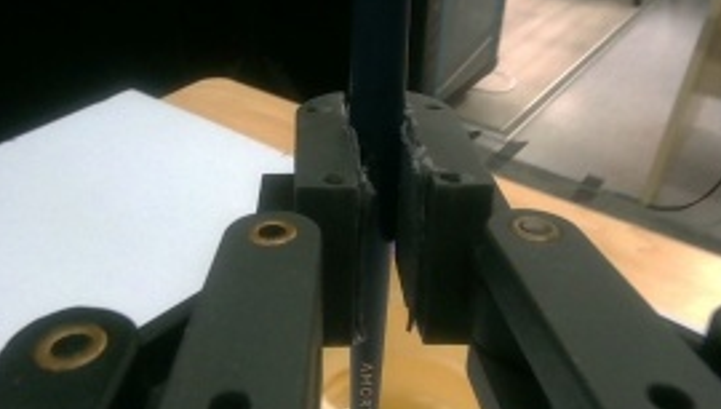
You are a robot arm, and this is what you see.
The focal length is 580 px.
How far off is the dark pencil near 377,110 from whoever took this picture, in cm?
9.6 cm.
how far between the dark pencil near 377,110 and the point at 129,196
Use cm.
It's about 36.2 cm.
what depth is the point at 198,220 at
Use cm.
It's roughly 39.6 cm from the lens.
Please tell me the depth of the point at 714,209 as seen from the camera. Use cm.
Roughly 159.5 cm.
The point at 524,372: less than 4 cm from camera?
nope
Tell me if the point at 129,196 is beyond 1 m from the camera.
nope
